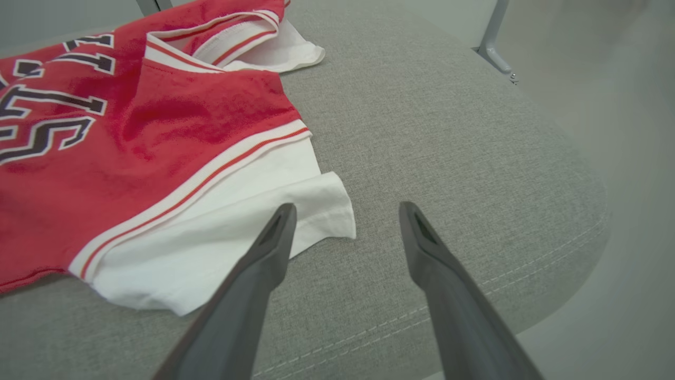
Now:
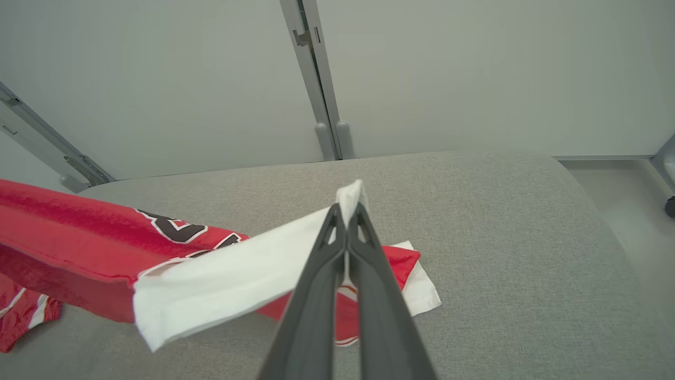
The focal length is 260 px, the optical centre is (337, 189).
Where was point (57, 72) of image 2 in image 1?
out of view
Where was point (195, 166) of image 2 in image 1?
out of view
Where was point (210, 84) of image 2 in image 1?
out of view
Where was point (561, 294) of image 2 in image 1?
[403, 47]
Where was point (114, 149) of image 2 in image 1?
out of view
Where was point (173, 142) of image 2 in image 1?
out of view
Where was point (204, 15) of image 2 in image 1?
out of view
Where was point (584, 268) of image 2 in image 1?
[421, 34]
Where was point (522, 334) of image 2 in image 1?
[370, 73]
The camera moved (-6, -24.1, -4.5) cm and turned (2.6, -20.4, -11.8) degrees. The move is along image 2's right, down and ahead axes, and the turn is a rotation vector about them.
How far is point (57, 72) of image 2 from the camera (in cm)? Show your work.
In image 1: out of view, so can't triangulate
Depth by eye ≈ 72.1 cm
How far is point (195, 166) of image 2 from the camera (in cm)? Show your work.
In image 1: out of view, so can't triangulate
Depth by eye ≈ 97.7 cm
